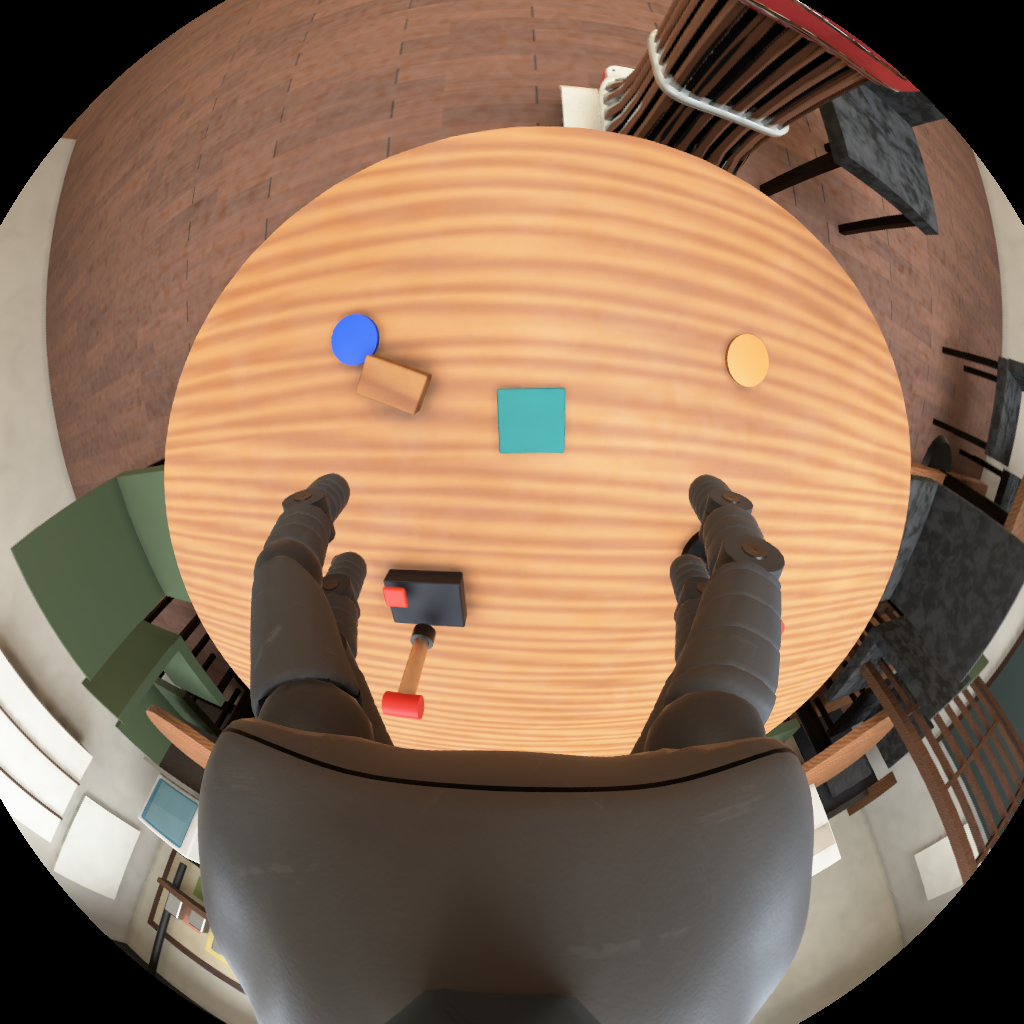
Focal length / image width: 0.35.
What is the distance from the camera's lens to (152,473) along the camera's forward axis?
2.052 ft

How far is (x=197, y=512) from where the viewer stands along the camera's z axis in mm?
335

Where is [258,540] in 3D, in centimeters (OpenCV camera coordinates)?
(-30.5, 3.4, 34.9)

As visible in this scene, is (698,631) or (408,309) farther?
(408,309)

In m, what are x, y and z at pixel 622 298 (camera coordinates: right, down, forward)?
(0.087, -0.168, 0.234)

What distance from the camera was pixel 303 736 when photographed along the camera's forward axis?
0.104 feet

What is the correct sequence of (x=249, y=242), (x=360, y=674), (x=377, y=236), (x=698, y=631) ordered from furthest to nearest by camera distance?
(x=249, y=242)
(x=377, y=236)
(x=360, y=674)
(x=698, y=631)

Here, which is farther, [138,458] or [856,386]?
[138,458]

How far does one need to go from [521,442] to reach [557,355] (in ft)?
0.254

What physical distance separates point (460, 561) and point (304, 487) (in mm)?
178

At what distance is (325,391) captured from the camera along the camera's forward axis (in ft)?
0.895

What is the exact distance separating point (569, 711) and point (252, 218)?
1.648 metres

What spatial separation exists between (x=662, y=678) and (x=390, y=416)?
0.473 metres

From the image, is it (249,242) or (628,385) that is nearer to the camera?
(628,385)

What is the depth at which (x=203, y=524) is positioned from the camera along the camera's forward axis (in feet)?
1.126

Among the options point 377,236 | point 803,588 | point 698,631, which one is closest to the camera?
point 698,631

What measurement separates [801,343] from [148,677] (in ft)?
6.865

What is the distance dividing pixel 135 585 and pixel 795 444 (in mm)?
1684

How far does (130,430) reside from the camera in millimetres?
1006

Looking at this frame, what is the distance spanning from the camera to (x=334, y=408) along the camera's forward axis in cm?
28.0

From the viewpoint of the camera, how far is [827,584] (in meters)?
0.358

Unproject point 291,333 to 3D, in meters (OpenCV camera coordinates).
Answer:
(-0.199, -0.161, 0.247)

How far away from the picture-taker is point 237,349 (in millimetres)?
250
